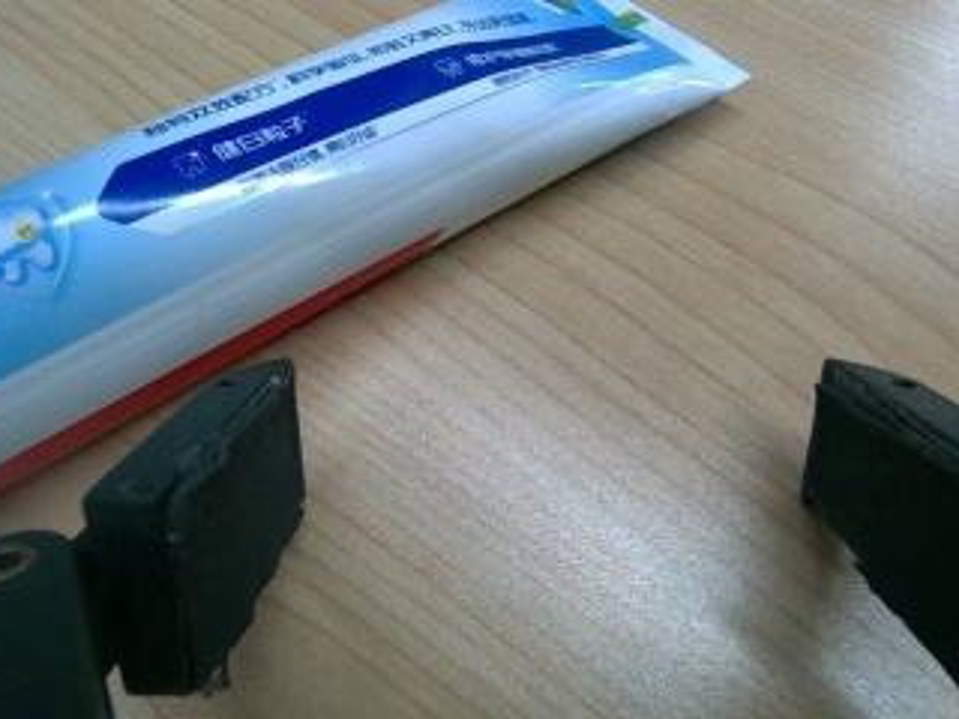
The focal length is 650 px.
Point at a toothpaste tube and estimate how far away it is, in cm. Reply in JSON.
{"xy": [61, 298], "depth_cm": 8.8}
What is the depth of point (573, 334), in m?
0.118
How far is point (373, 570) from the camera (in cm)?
9.9
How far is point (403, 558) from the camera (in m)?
0.100
